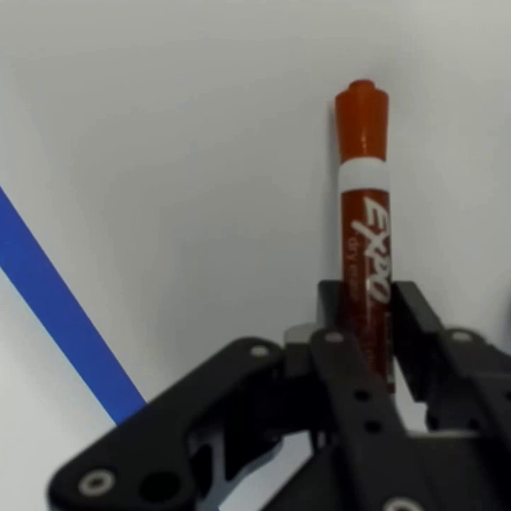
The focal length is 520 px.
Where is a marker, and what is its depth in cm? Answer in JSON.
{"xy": [362, 103], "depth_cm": 16.4}
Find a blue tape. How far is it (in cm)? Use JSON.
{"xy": [2, 228], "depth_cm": 21.8}
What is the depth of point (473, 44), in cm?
17.1
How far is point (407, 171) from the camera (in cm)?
19.5
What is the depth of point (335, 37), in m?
0.173
